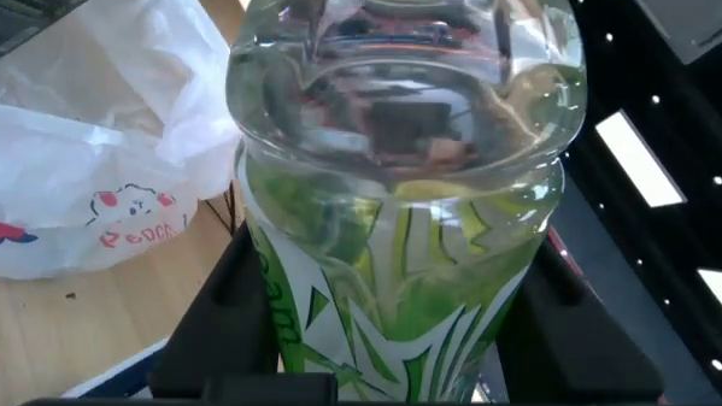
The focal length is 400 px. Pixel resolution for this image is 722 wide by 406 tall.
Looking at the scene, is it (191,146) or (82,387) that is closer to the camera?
(82,387)

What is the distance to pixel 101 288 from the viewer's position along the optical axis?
0.824 feet

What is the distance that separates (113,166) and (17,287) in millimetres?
84

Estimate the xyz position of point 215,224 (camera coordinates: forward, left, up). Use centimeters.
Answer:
(45.4, 17.0, -2.6)

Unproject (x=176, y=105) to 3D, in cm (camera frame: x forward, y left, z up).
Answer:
(36.1, 17.1, 9.0)

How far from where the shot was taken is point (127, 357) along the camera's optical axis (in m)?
0.24

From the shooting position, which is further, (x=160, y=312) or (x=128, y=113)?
(x=128, y=113)

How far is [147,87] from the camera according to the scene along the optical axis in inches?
15.09

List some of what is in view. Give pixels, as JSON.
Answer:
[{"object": "bottle", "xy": [405, 193]}]

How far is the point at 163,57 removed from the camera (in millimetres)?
373

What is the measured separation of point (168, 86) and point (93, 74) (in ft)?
0.20

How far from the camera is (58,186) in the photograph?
169mm

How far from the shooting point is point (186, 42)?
0.36 metres

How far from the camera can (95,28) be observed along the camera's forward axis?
353 mm

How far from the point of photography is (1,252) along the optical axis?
171mm

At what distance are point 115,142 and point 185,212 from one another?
97mm

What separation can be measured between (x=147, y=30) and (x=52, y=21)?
0.302 ft

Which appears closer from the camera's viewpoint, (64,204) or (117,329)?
(64,204)
